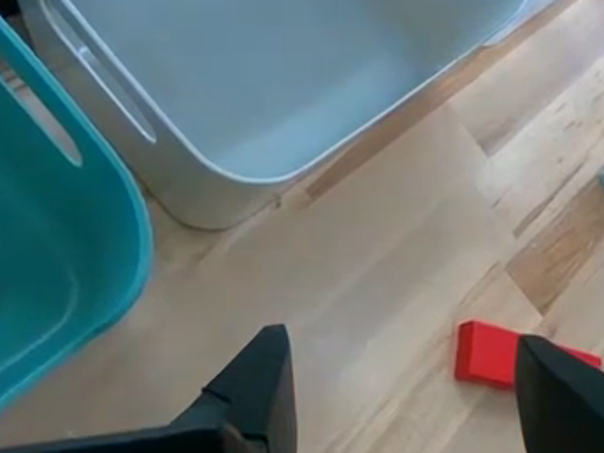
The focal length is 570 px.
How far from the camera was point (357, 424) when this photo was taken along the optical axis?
0.833 feet

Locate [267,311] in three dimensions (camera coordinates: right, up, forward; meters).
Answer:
(-0.014, -0.038, 0.258)

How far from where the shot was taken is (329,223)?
283 millimetres

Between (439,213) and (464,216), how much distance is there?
16mm

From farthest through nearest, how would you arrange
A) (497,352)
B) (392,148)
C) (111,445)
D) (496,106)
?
1. (496,106)
2. (392,148)
3. (497,352)
4. (111,445)

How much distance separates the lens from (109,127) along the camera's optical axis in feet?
0.799

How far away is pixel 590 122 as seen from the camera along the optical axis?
0.374m

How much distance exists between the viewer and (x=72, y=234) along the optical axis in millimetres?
235

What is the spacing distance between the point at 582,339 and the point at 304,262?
17.6cm

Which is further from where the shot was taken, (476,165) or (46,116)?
(476,165)

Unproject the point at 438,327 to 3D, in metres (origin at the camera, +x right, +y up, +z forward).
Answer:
(0.070, -0.052, 0.283)

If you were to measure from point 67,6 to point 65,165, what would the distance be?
5.0 cm

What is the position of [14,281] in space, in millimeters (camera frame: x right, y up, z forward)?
(-105, -21, 231)

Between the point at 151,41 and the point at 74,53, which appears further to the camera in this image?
the point at 151,41

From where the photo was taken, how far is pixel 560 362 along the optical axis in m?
0.084

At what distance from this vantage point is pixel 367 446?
9.92 inches

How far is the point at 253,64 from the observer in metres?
0.295

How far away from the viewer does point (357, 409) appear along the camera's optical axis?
256 millimetres

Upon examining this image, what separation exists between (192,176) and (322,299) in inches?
3.77

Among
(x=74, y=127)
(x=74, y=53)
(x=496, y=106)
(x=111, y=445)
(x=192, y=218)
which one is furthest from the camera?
(x=496, y=106)

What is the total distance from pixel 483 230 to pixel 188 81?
172mm

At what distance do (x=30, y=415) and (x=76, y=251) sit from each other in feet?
0.203

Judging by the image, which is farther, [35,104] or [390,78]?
[390,78]
